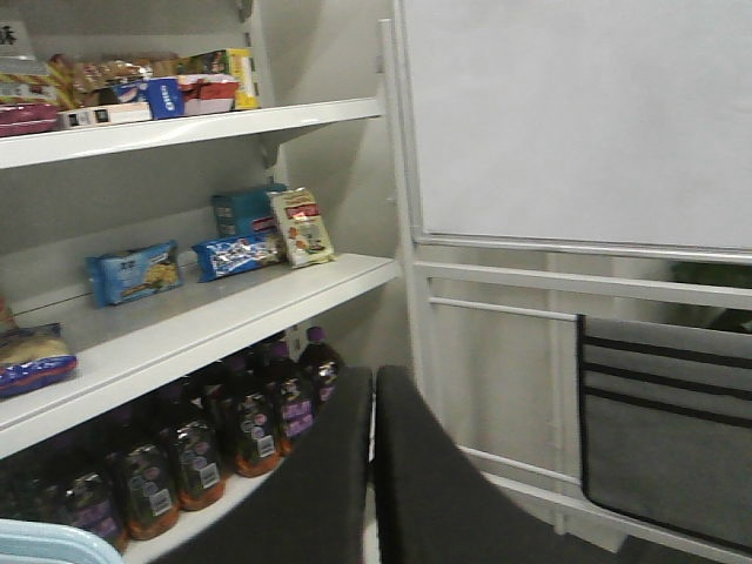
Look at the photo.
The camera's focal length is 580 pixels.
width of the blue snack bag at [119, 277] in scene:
9 cm
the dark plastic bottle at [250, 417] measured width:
7 cm
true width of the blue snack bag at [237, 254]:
7 cm
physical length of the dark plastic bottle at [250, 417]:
18 cm
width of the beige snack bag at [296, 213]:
8 cm
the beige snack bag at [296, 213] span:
15 cm
